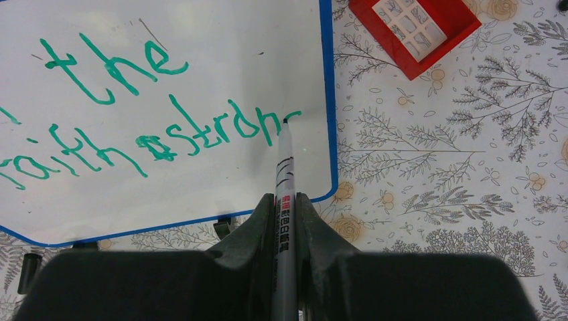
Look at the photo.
### Report the depth value at the spot at [74, 110].
6.6 inches

### Depth reading at the spot at [471, 105]?
11.1 inches

### How far are the spot at [30, 203] and the spot at [74, 110] from each other?
4.7 inches

### Tell me the distance from the viewpoint to the spot at [30, 203].
9.0 inches

### At what distance from the camera does the spot at [484, 93] appear?
11.1 inches

